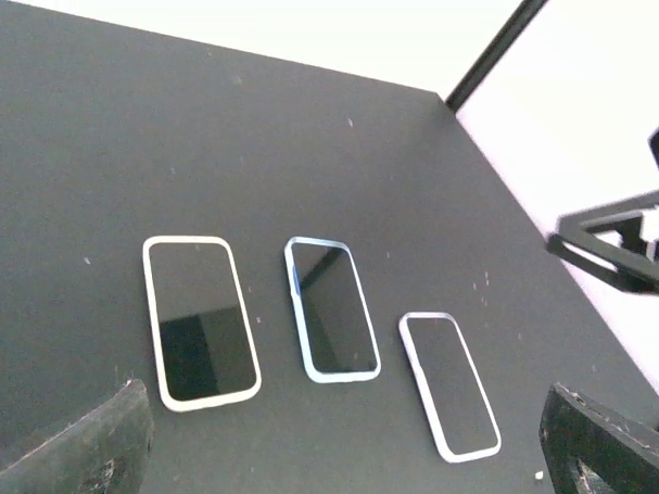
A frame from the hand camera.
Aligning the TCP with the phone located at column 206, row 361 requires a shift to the left.
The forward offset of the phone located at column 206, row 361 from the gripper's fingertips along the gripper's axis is 19 centimeters.
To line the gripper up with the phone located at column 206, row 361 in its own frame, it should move 11 centimeters to the left and 14 centimeters down.
